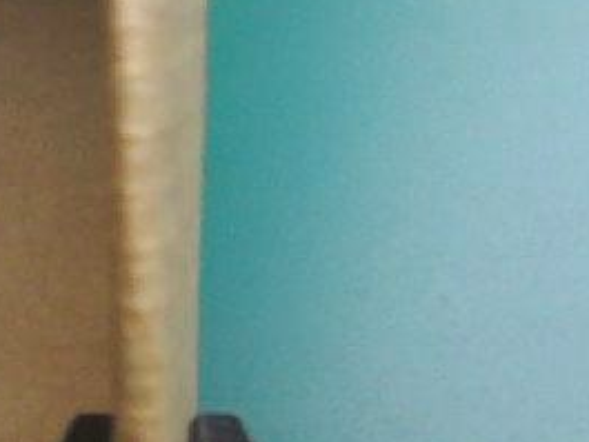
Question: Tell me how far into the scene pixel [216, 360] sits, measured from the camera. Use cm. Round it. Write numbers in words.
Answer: Forty-six centimetres.

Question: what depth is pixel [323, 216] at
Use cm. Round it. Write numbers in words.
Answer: Forty-eight centimetres.

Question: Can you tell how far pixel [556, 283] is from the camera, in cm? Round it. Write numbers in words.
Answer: Forty-six centimetres.

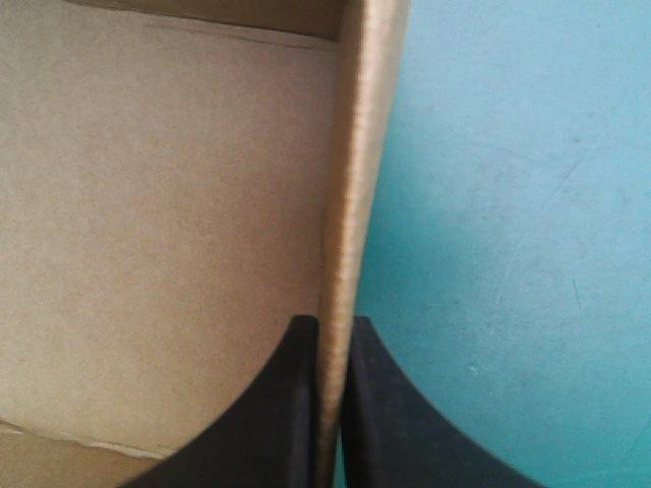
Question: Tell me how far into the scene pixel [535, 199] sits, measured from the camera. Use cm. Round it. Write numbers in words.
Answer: Nineteen centimetres.

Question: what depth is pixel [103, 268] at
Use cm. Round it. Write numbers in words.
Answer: Nineteen centimetres.

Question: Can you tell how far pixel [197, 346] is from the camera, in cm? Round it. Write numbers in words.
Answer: Twenty centimetres.

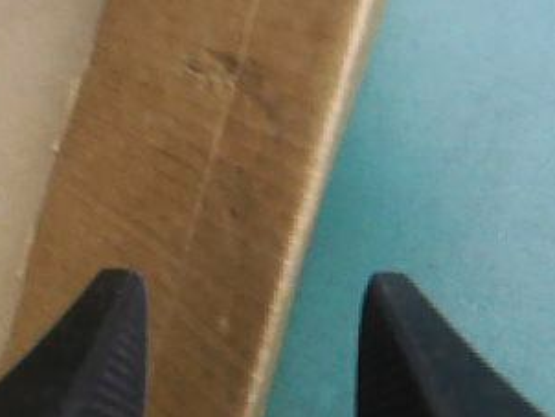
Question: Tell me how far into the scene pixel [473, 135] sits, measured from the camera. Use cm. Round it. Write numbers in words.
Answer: Twenty-seven centimetres.

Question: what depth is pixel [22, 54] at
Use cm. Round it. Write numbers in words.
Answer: Twenty-six centimetres.

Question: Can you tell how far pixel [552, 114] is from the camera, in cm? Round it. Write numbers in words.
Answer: Twenty-seven centimetres.

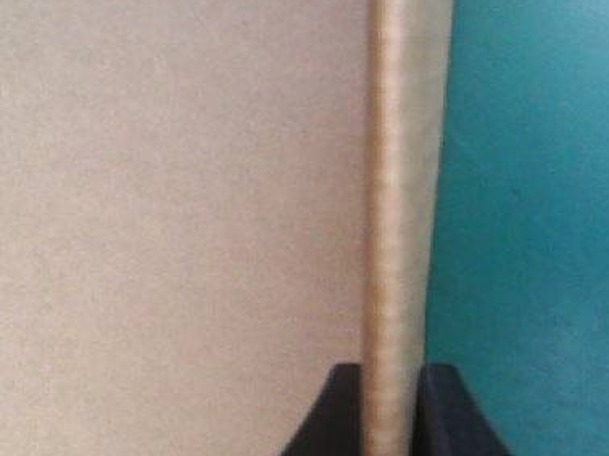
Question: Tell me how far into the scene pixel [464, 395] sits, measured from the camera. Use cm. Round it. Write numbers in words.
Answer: Eleven centimetres.

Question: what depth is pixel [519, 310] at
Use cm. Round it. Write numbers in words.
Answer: Seventeen centimetres.

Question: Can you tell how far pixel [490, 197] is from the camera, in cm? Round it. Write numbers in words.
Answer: Seventeen centimetres.

